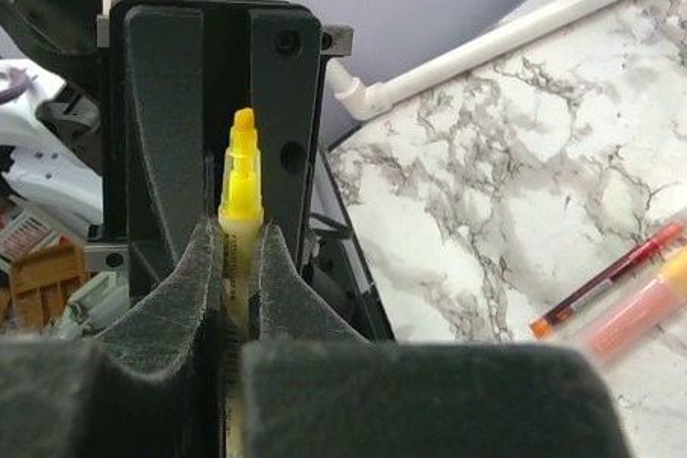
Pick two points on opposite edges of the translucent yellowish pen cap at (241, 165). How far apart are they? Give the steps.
Real span ≈ 2.4 cm
Edges: (241, 111), (241, 219)
Apparent span = 219 - 111 = 108 px
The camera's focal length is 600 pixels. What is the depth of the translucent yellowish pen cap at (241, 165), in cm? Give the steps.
Distance from the camera = focal length · real span / apparent span = 600 · 2.4 / 108 = 13.3 cm
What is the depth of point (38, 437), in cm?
3.2
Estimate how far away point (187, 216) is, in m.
0.16
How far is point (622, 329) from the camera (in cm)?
34.1
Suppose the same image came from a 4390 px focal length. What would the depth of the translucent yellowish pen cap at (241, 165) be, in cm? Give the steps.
Distance from the camera = focal length · real span / apparent span = 4390 · 2.4 / 108 = 97.6 cm
